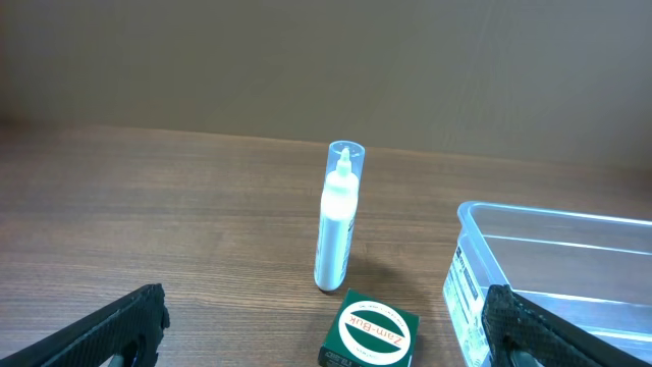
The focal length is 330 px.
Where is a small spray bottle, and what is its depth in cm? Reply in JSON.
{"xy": [344, 162], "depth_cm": 27.1}
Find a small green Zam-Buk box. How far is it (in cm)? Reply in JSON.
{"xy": [372, 332], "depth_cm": 25.6}
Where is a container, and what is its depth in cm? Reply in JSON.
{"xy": [572, 258], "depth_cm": 31.1}
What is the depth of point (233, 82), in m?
0.573
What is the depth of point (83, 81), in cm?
56.7
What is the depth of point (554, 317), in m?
0.072
